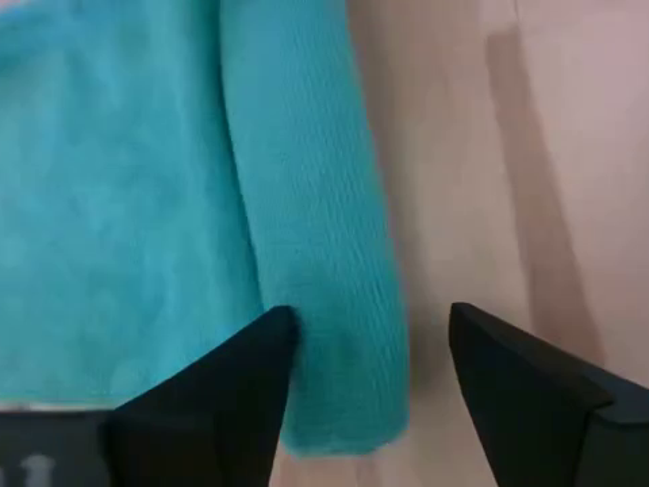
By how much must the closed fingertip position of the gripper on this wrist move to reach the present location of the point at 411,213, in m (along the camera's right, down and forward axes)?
(0.014, -0.029, 0.014)

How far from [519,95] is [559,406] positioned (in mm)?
85

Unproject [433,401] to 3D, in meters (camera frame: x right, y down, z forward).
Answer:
(0.030, 0.043, 0.118)

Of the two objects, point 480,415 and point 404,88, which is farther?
point 404,88

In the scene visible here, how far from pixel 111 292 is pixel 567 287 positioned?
0.14 metres

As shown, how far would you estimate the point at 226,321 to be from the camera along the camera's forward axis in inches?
4.87

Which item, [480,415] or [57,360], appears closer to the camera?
[480,415]

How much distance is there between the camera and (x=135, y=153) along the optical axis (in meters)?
0.15

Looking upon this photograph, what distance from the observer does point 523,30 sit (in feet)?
0.38

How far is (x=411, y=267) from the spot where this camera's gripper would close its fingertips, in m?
0.02

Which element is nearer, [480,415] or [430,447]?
[480,415]

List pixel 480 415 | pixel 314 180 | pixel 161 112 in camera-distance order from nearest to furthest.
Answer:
1. pixel 480 415
2. pixel 314 180
3. pixel 161 112

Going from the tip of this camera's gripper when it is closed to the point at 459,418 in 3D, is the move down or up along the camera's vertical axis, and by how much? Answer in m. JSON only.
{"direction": "down", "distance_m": 0.027}

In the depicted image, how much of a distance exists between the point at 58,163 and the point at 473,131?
142 millimetres

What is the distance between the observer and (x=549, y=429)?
0.212 ft

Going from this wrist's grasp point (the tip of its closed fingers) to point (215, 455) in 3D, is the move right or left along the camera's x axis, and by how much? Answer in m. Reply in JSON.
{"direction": "left", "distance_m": 0.025}

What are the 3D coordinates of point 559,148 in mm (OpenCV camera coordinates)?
(61, -25, 112)

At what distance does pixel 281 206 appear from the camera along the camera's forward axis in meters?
0.11

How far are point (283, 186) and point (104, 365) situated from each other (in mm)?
93

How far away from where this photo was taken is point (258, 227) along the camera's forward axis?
0.378ft

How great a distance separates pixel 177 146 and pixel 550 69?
0.11 m

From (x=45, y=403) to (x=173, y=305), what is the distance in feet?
0.22

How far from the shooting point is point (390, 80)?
0.13 meters

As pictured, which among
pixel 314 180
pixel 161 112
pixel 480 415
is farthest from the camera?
pixel 161 112

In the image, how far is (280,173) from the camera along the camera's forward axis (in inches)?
4.41

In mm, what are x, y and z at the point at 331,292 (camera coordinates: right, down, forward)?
(2, 12, 106)

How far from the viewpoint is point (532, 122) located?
0.12 meters
